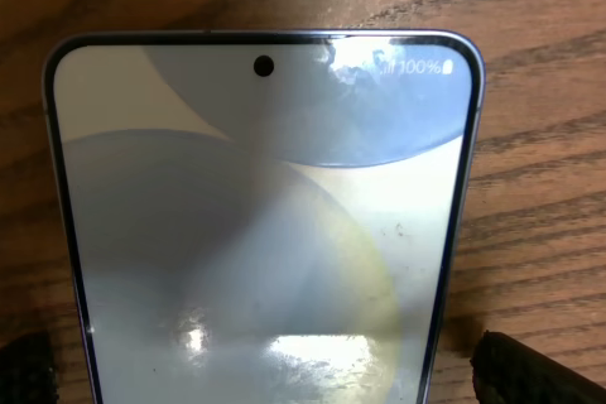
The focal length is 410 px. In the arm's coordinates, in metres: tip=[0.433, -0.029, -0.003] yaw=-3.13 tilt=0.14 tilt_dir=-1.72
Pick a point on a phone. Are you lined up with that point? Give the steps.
Phone: pixel (261, 149)
Spot straight below the gripper: (245, 356)
Offset right in the image ~ 0.003 m
Offset up in the image ~ 0.049 m
Image right, in the arm's axes = (cos(yaw), sin(yaw)) = (cos(-3.13), sin(-3.13)) = (-1.000, -0.012)
Image up, in the arm's axes = (-sin(yaw), cos(yaw)) = (0.012, -1.000)
Move = offset right * image right + offset up * image up = 0.003 * (-1.000, -0.012) + 0.049 * (0.012, -1.000) = (-0.002, -0.049) m
Goal = tip + move = (0.433, -0.029) + (-0.002, -0.049) = (0.431, -0.078) m
Distance to move = sqrt((-0.002)**2 + (-0.049)**2) = 0.049 m
Lined up (within 0.02 m)? 0.049 >= 0.02, so no
